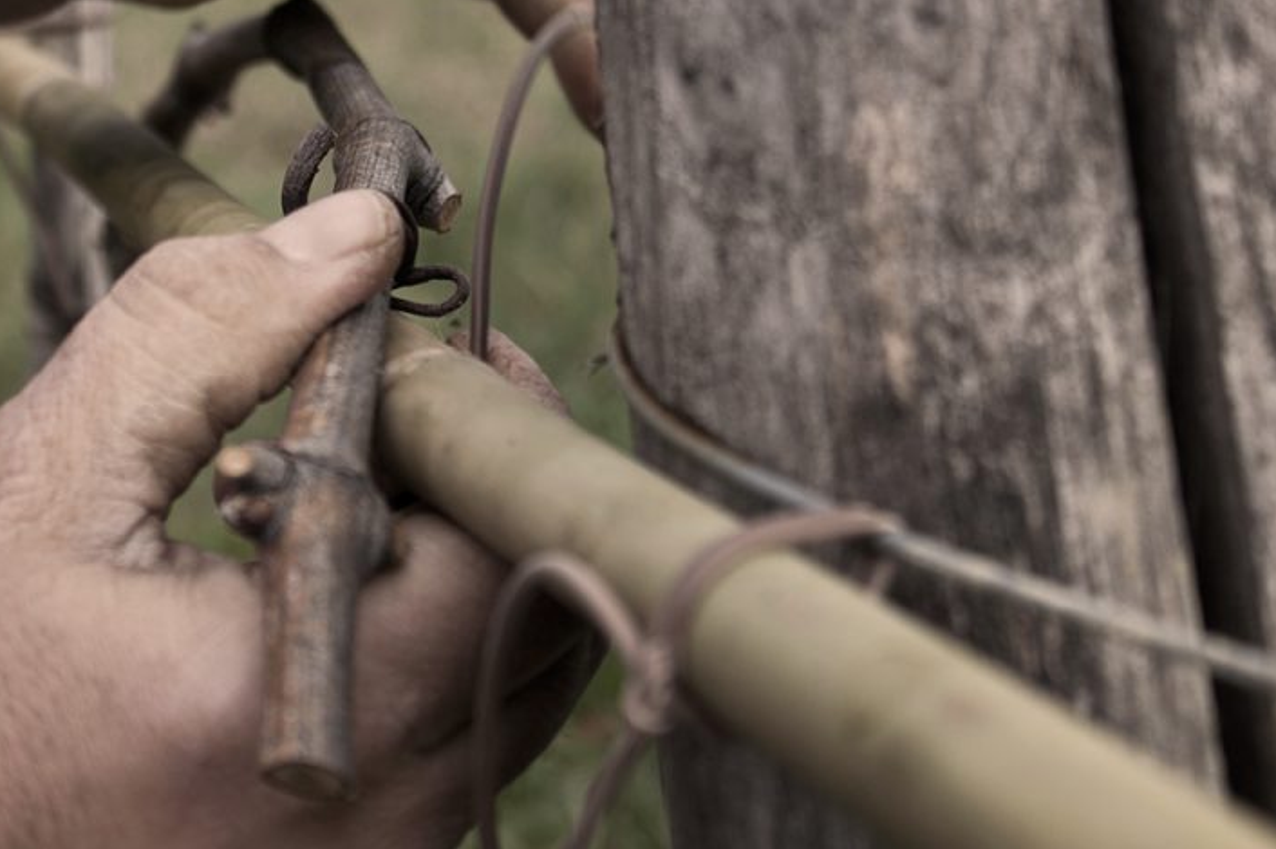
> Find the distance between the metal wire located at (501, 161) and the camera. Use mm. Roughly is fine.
Looks like 461 mm.
